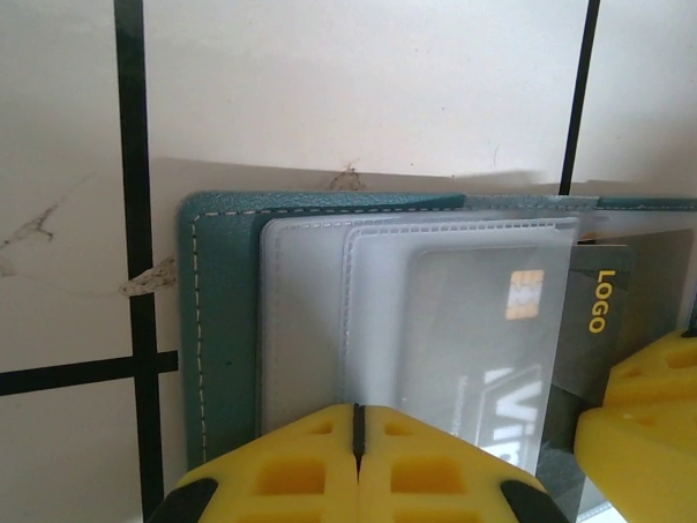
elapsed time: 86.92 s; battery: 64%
Q: Judge whether the card holder located at x=222, y=329 lies more than 16 cm away from the camera. (yes/no)
A: no
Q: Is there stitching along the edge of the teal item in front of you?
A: Yes, there is.
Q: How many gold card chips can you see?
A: I can see one gold chip.
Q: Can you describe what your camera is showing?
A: A teal card holder with clear plastic sleeves and a dark card lies on a white surface with black lines, with yellow gripper fingers at the bottom and right.
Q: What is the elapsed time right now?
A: 86.92 s
